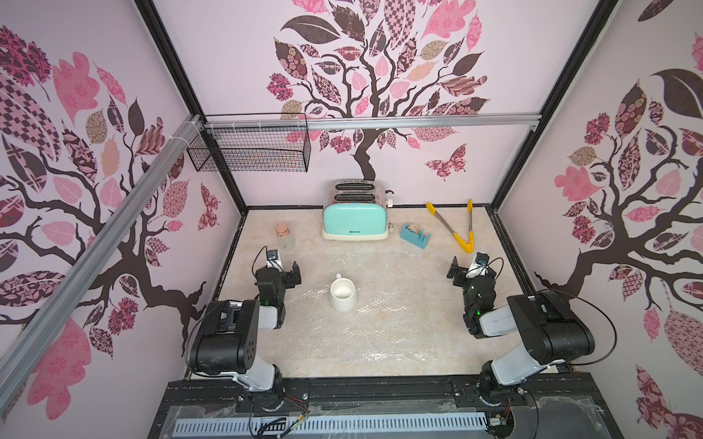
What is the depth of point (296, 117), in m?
0.939
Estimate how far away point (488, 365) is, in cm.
67.7
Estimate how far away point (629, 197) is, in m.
0.664
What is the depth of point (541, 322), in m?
0.485
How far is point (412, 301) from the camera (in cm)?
93.5
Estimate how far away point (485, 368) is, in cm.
69.3
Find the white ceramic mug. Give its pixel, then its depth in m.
(343, 297), 0.857 m
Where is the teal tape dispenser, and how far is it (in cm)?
(411, 233), 107.2 cm
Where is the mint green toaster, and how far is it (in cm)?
(356, 209), 98.3 cm
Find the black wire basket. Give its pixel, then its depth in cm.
(242, 138), 93.8 cm
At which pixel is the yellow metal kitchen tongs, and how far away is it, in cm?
(469, 246), 106.0 cm
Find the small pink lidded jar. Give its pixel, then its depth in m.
(286, 243), 1.077 m
